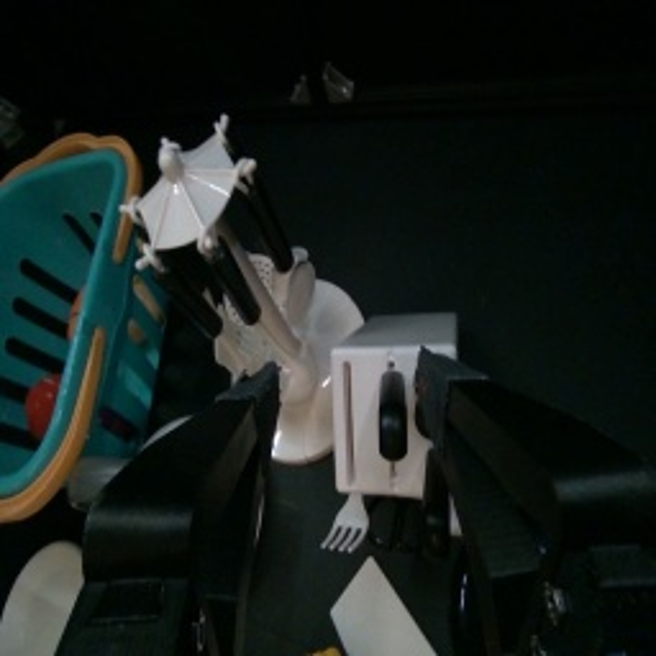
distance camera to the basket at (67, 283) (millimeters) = 432
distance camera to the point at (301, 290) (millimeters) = 267
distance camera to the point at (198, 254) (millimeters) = 214
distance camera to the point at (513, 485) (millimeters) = 85
